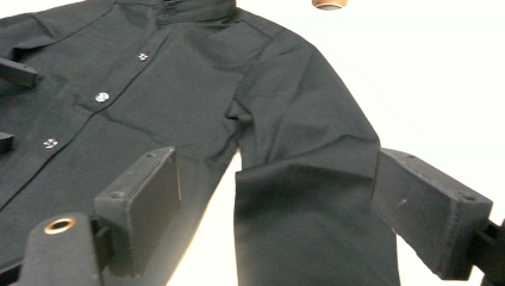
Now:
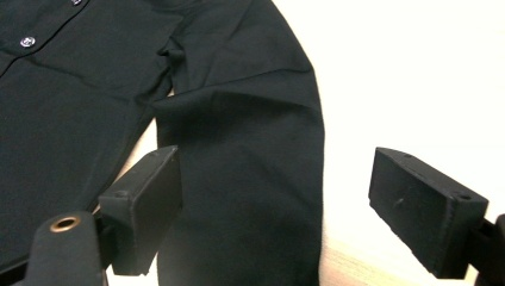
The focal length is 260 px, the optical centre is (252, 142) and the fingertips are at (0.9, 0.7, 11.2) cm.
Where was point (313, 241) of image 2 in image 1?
out of view
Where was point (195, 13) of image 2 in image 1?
[256, 73]
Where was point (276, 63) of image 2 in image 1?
[340, 129]
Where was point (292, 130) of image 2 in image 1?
[363, 203]
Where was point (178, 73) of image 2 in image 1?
[245, 136]
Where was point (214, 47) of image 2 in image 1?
[279, 111]
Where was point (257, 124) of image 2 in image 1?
[328, 196]
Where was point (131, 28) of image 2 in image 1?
[194, 85]
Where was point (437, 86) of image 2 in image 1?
out of view
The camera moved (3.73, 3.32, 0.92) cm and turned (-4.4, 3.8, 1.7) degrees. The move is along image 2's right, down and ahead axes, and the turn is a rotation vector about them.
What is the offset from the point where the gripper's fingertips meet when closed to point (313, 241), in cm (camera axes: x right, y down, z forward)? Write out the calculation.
In image 1: out of view, so can't triangulate
Depth ≈ 14.2 cm
Right of the camera = (x − centre x) × depth / focal length = (313 − 252) × 14.2 / 260 = 3.3 cm
Down from the camera = (y − centre y) × depth / focal length = (241 − 142) × 14.2 / 260 = 5.4 cm
Offset = (right, down, depth) − fingertips = (3.3, 5.4, 14.2) − (0.9, 0.7, 11.2) = (2.4, 4.7, 3.0) cm
Between the fingers? no
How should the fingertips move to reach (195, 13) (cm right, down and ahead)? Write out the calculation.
In image 1: (256, 73)
Lens distortion: small
With the camera's turn undone = (256, 73) rotated by (4.4, -3.8, -1.7) degrees = (236, 51)
Disparity in x = 236 − 195 = 41 px
Pixels from centre = 236 − 252 = -16 px
Depth = (focal length × move right − pixels from centre × move ahead) / disparity = (260 × 3.73 − (-16) × 0.92) / 41 = (969.8 − (-14.72)) / 41 = 984.52 / 41 = 24.0 cm
Right of the camera = (x − centre x) × depth / focal length = (195 − 252) × 24.0 / 260 = -5.3 cm
Down from the camera = (y − centre y) × depth / focal length = (13 − 142) × 24.0 / 260 = -11.9 cm
Offset = (right, down, depth) − fingertips = (-5.3, -11.9, 24.0) − (0.9, 0.7, 11.2) = (-6.2, -12.6, 12.8) cm
Between the fingers? no
